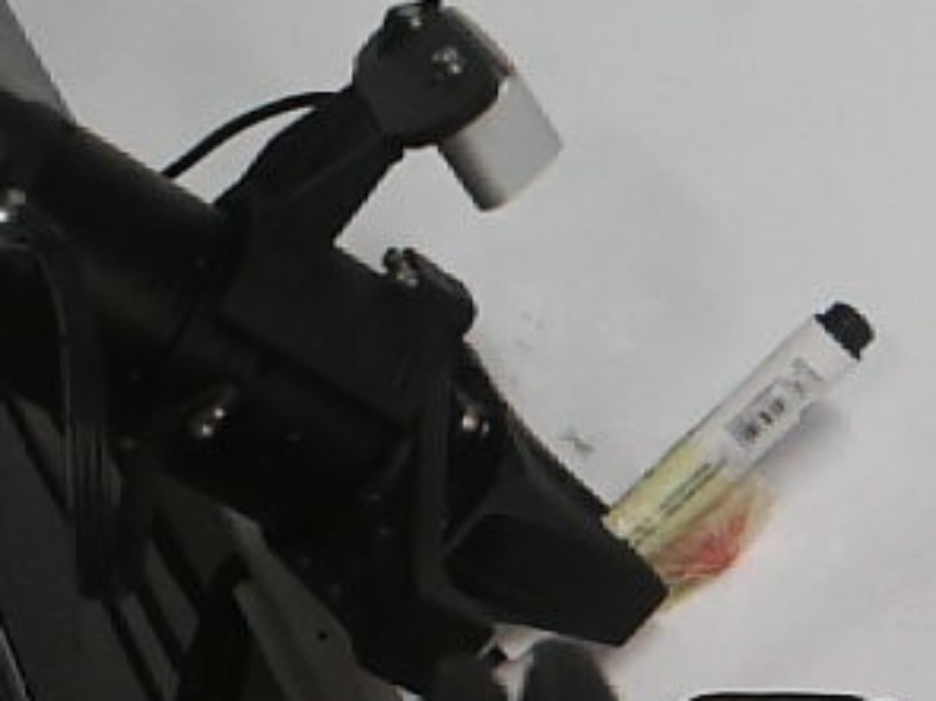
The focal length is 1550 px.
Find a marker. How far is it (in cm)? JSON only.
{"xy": [709, 461], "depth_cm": 39.0}
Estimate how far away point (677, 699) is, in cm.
38.5
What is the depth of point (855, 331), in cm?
39.2
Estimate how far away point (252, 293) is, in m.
0.31
